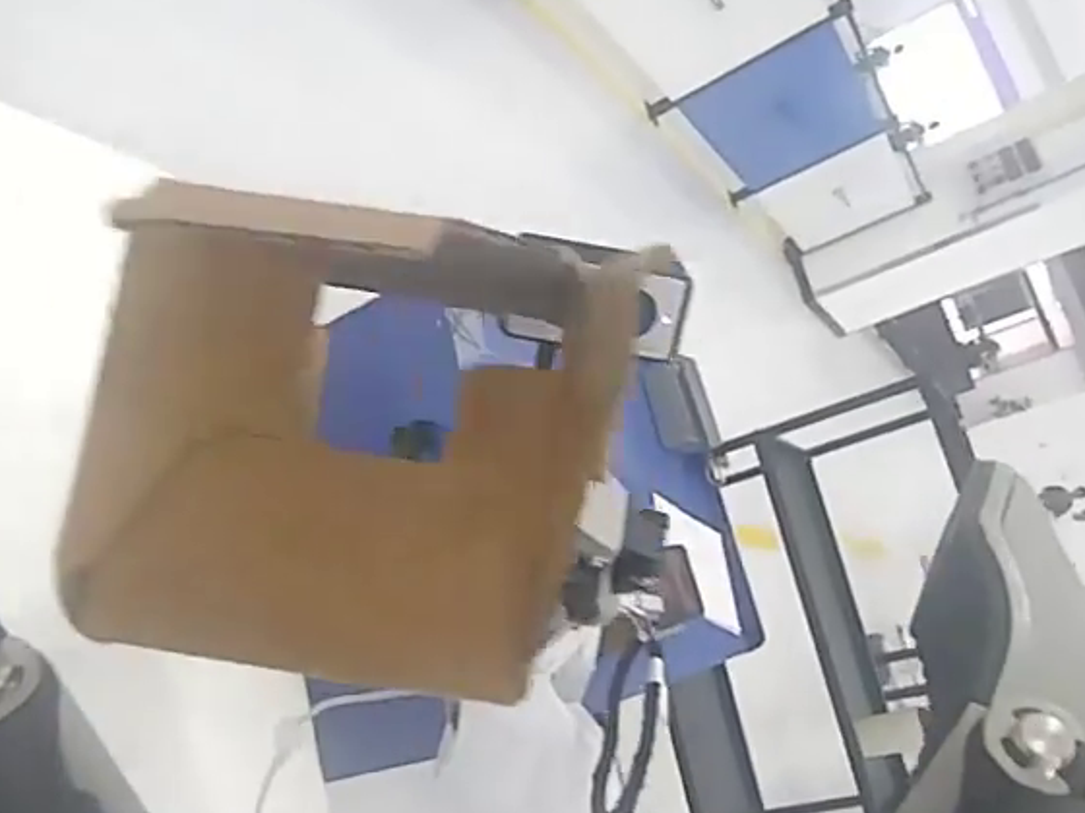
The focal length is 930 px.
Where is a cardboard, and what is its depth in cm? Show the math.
Position in the image: (214, 527)
Endpoints: (94, 400), (589, 481)
Span in pixels = sqrt((589 - 94)^2 + (481 - 400)^2) = 502 px
True span: about 8.9 cm
Distance from the camera = focal length * true span / span in pixels = 930 * 8.9 / 502 = 16.5 cm
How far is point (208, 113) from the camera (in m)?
2.048
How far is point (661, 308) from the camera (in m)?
0.334
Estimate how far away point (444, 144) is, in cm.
301.5
